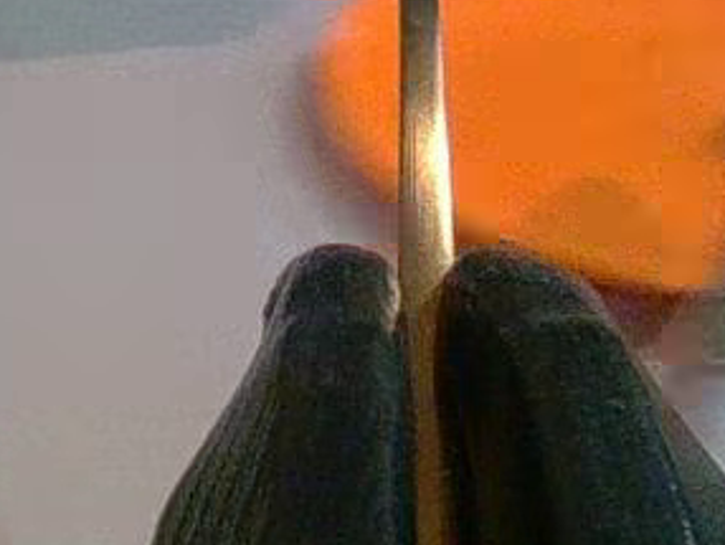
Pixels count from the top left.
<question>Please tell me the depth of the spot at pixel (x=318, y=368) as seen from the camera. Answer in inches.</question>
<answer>2.9 in.</answer>
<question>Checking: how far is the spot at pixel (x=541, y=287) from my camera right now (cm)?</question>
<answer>8.4 cm.</answer>
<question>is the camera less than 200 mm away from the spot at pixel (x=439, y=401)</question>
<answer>Yes.</answer>
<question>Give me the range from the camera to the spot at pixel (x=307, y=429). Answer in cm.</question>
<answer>6.8 cm.</answer>
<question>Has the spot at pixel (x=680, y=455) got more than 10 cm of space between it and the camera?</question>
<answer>No.</answer>
